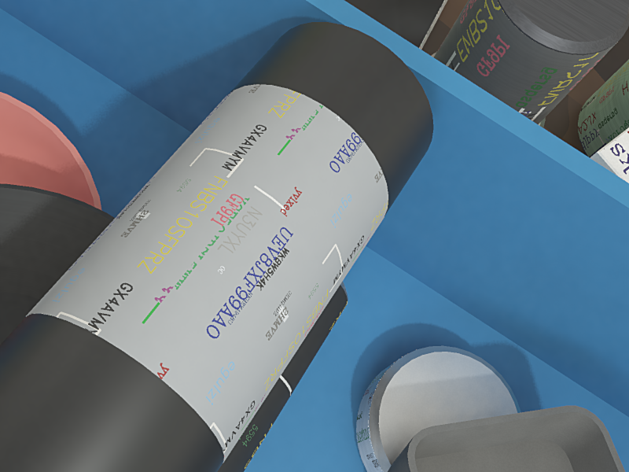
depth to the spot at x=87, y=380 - 8.3 in.
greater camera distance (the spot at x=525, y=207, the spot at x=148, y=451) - The spot at x=525, y=207.
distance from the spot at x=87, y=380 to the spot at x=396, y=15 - 15.3 in.
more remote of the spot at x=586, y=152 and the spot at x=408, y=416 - The spot at x=586, y=152.
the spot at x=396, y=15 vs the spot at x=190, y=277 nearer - The spot at x=190, y=277.
